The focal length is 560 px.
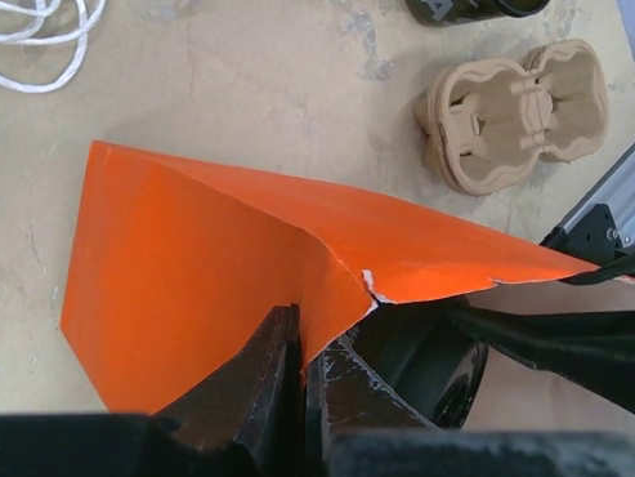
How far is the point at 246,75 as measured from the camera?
0.39 meters

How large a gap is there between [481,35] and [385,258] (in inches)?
17.54

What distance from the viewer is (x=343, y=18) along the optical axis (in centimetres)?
43.1

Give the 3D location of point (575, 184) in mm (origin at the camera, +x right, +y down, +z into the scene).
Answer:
(286, -59, 601)

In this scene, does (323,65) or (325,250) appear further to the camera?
(323,65)

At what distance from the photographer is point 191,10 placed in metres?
0.37

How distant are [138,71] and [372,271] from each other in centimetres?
29.2

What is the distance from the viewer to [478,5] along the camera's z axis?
0.40 meters

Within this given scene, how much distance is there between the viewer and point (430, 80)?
0.48 meters

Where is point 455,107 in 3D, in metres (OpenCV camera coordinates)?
(0.119, -0.112, 0.468)

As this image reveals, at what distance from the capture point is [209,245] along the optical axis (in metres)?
0.18

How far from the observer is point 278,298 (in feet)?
0.48

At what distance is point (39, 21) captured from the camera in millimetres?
311

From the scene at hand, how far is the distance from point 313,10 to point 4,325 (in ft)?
0.99

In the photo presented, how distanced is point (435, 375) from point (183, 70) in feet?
0.91

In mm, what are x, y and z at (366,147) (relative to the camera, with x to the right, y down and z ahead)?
(41, -75, 452)

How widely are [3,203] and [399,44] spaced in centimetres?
32.1

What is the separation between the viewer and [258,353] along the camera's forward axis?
0.11 meters

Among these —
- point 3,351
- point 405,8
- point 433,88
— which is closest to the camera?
point 3,351

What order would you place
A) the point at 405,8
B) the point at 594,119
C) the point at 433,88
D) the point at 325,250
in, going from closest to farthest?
the point at 325,250 → the point at 433,88 → the point at 405,8 → the point at 594,119

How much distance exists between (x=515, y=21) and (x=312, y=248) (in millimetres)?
493

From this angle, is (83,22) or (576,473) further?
(83,22)

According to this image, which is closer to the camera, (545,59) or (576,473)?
(576,473)
